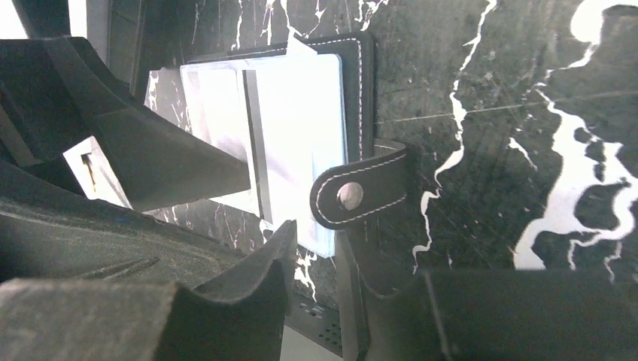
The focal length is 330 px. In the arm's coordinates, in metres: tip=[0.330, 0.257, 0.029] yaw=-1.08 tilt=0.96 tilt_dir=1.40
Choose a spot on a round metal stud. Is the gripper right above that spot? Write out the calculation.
Round metal stud: at (350, 192)
Spot straight below the gripper: (315, 225)
Gap right in the picture ≈ 0.033 m
Gap up in the picture ≈ 0.029 m
Picture right, in the arm's axes = (cos(yaw), sin(yaw)) = (cos(-1.08), sin(-1.08)) = (0.471, -0.882)
Picture up, in the arm's axes = (-sin(yaw), cos(yaw)) = (0.882, 0.471)
Move = gap right × picture right + gap up × picture up = 0.033 × (0.471, -0.882) + 0.029 × (0.882, 0.471) = (0.041, -0.015) m
Goal = tip + move = (0.330, 0.257) + (0.041, -0.015) = (0.371, 0.242) m
Distance to move = √(0.041² + (-0.015)²) = 0.044 m
Lined up (within 0.02 m)? 0.044 ≥ 0.02, so no
